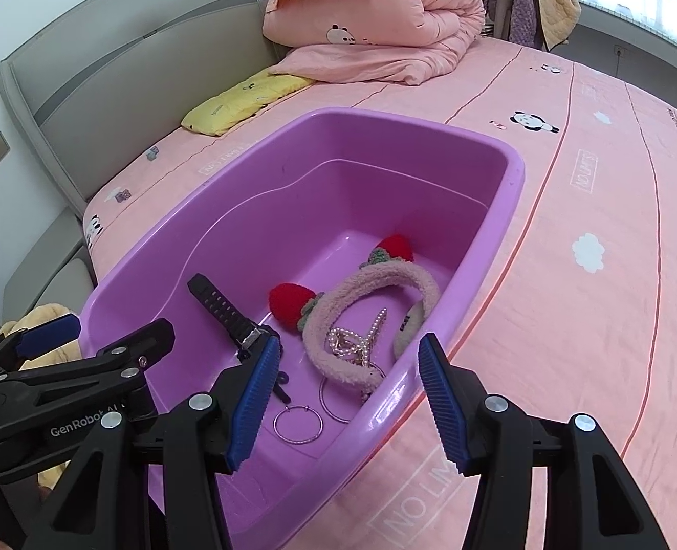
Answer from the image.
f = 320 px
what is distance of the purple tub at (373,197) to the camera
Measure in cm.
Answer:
Around 38.2 cm
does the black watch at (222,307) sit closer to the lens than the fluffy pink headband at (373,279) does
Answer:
Yes
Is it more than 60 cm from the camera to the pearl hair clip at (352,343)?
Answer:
No
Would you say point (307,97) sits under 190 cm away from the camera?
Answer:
Yes
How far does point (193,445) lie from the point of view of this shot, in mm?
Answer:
Around 63 mm
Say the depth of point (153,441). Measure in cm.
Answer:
Around 6.6 cm
